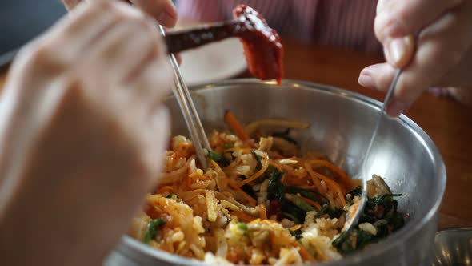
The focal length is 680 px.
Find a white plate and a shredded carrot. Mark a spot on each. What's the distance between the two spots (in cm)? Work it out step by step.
White plate: pixel (213, 62), depth ≈ 71.8 cm
Shredded carrot: pixel (335, 171), depth ≈ 51.9 cm
Difference across the image ≈ 14.4 cm
Depth difference = 71.8 - 51.9 = 19.9 cm
Distance = sqrt(difference across the image^2 + depth difference^2) = sqrt(14.4^2 + 19.9^2) = 24.6 cm
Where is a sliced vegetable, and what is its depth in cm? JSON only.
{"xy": [275, 123], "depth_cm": 55.3}
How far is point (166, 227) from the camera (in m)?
0.432
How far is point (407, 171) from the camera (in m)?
0.480
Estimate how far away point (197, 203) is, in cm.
46.4
